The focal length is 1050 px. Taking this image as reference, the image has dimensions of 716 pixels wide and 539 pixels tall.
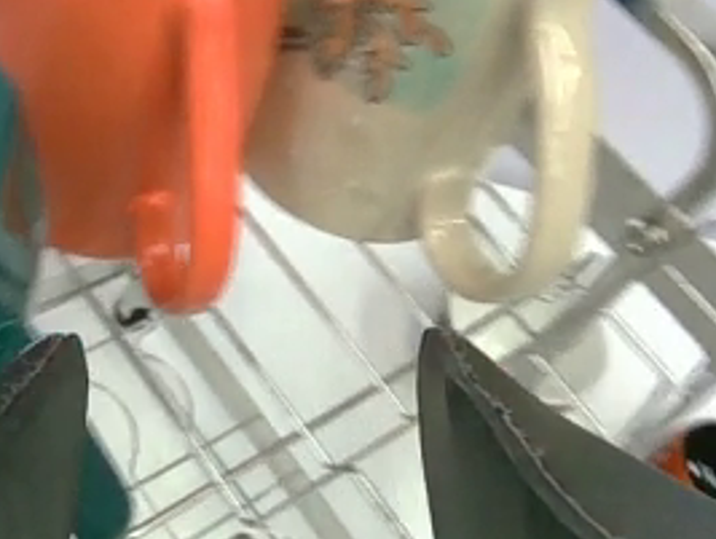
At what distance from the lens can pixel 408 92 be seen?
0.282 m

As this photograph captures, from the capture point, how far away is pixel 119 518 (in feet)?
0.661

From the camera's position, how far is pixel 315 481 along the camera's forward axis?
0.652 m

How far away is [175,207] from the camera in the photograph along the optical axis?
267 mm

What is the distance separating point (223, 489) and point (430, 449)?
45.8cm

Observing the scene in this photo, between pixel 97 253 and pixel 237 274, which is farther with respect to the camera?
pixel 237 274

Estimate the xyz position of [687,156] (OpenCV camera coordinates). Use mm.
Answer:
(257, -89, 852)

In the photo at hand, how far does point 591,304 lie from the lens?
37.3 centimetres

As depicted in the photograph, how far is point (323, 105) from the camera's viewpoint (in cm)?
29.4

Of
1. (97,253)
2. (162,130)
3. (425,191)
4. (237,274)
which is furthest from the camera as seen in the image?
(237,274)

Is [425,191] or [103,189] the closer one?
[103,189]

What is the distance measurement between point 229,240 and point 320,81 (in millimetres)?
65

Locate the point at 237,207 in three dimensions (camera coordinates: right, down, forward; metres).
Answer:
(-0.029, -0.015, 0.244)

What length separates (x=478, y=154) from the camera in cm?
30.7

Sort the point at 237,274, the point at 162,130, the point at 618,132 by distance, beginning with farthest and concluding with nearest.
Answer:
the point at 618,132
the point at 237,274
the point at 162,130

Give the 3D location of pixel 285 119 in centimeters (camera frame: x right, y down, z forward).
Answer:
(-2.2, -4.4, 30.3)

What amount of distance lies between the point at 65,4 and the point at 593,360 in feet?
1.748

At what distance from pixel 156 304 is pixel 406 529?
424 mm

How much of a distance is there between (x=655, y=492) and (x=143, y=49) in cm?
17.2

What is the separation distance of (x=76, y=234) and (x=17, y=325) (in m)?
0.086

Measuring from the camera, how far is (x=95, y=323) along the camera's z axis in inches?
24.01

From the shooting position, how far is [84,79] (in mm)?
238
